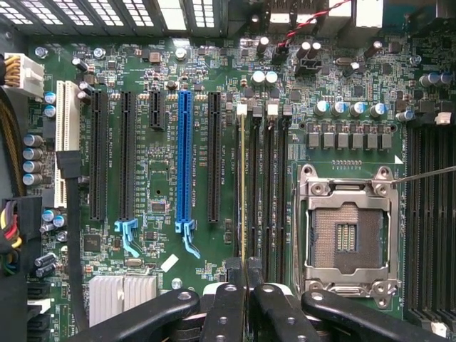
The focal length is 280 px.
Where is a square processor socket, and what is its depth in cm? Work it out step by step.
Position in the image: (345, 226)
Endpoints: (293, 235), (398, 238)
Span in pixels = √((398 − 293)² + (238 − 235)²) = 105 px
Actual span ≈ 7.6 cm
Distance = focal length × actual span / span in pixels = 280 × 7.6 / 105 = 20.3 cm
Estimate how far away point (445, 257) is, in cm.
20.0
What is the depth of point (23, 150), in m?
0.194
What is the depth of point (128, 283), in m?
0.192
